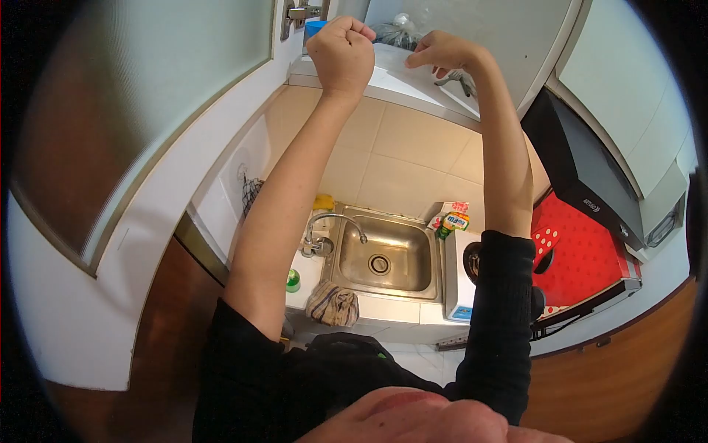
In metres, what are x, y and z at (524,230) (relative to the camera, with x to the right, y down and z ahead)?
(0.222, 0.008, 0.238)

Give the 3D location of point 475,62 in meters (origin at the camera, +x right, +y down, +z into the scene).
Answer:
(0.148, -0.200, 0.198)

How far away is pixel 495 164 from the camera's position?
0.817ft

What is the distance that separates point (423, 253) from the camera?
100.7 centimetres

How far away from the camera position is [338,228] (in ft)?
3.051

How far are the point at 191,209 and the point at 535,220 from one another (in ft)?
3.904

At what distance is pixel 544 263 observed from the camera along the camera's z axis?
0.722 metres

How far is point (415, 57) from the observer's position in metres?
0.252

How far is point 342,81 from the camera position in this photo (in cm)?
21.2

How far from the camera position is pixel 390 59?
306 millimetres

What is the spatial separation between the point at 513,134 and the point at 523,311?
0.211 metres

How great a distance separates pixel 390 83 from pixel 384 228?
0.828 metres

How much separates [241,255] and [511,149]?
344 millimetres

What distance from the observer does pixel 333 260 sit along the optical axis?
2.856 ft

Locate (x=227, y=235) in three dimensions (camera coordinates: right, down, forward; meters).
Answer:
(-0.177, 0.015, 0.279)

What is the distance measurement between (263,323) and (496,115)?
14.24 inches

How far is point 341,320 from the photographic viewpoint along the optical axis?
71.3cm
